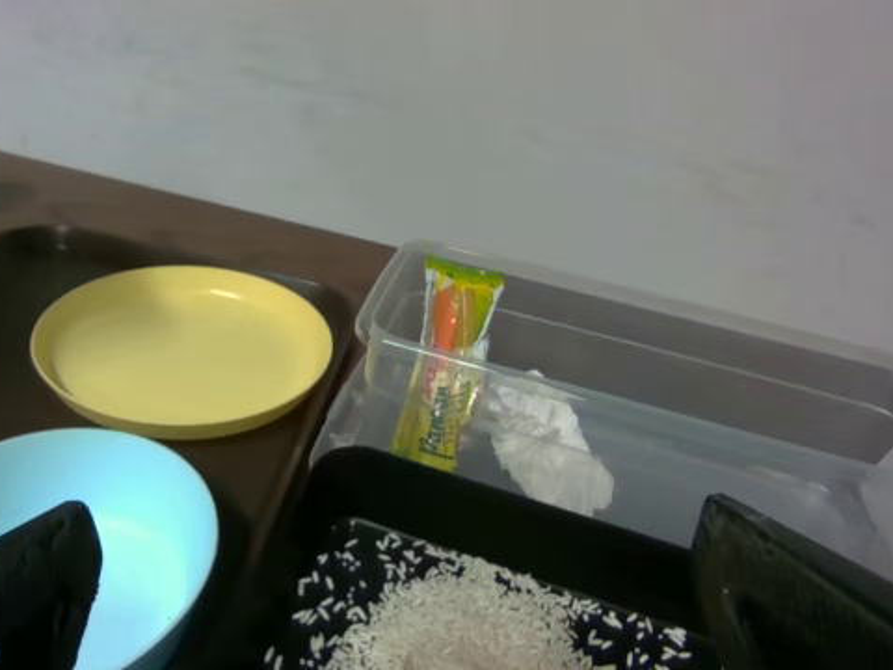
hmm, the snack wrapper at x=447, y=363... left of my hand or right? Right, no doubt.
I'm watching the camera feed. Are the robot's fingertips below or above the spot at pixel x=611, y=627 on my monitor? In the shot, the robot's fingertips are above the spot at pixel x=611, y=627.
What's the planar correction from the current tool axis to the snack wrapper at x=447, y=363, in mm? It's 31 mm to the right and 71 mm down in the gripper's frame.
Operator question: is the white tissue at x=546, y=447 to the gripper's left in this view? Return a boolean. false
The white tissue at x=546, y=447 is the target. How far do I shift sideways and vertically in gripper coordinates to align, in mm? In gripper coordinates, pointing the fingers straight at the white tissue at x=546, y=447 calls for a shift of 87 mm to the right and 122 mm down.
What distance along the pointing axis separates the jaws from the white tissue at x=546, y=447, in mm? About 201 mm, forward only.
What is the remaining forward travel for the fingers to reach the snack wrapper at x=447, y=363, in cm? The snack wrapper at x=447, y=363 is 20.1 cm ahead.
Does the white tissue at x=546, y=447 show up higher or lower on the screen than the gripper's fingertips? The white tissue at x=546, y=447 is higher in the shot.
